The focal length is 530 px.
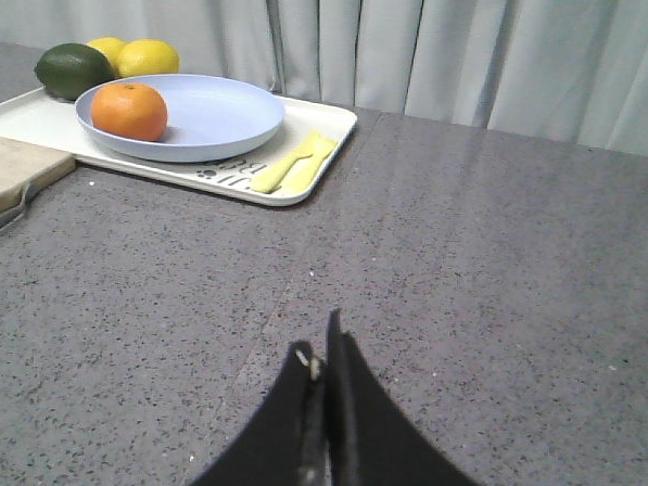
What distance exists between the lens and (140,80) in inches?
25.70

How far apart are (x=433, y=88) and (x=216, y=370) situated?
52.7cm

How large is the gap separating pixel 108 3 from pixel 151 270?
21.94 inches

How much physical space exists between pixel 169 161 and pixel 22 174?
0.125 meters

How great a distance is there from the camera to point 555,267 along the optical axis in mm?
453

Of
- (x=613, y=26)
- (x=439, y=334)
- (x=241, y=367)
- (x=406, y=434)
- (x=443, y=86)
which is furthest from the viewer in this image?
(x=443, y=86)

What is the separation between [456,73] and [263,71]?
0.267m

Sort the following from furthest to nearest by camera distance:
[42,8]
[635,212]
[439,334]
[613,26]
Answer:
[42,8] > [613,26] > [635,212] > [439,334]

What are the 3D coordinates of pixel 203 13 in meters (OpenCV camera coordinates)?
(-0.168, -0.320, 0.740)

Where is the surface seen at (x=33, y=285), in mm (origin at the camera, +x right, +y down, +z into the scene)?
(-201, 29, 368)

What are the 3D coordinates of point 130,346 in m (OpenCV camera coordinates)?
(-0.119, 0.064, 0.331)

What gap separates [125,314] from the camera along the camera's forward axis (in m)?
0.354

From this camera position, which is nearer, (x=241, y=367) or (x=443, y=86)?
(x=241, y=367)

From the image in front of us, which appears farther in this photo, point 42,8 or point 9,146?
point 42,8

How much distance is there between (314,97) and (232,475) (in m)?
0.733

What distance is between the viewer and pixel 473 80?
0.703 m

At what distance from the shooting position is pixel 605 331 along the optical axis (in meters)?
0.389

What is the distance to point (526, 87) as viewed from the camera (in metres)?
0.682

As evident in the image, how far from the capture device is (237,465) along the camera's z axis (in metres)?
0.070

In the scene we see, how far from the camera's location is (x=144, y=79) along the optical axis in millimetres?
655

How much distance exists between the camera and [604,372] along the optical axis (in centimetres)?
35.5

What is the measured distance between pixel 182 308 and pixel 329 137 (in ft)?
1.088
